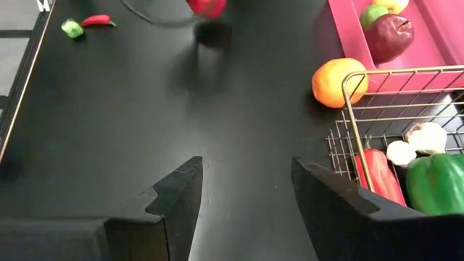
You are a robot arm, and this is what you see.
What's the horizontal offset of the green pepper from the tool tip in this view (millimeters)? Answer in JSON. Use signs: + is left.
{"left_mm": -230}
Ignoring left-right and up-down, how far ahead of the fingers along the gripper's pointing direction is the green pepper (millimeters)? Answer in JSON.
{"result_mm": 144}
